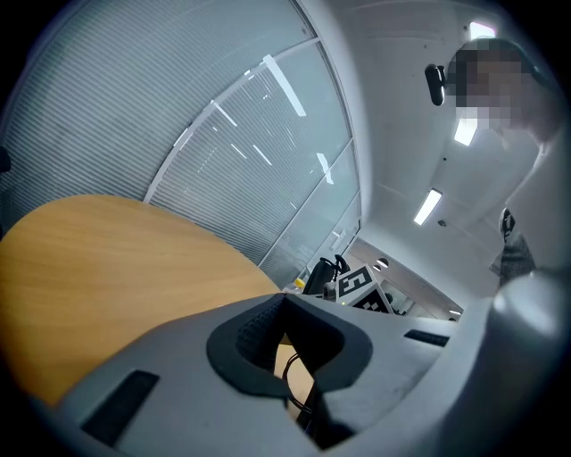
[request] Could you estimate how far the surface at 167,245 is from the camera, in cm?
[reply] 40.4cm
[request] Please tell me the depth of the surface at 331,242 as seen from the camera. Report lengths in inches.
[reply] 101.5in
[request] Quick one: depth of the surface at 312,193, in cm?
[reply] 137.9cm
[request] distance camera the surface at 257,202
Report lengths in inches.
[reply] 40.1in
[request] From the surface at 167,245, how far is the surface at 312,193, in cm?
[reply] 129.9cm
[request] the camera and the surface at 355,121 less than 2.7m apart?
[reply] Yes
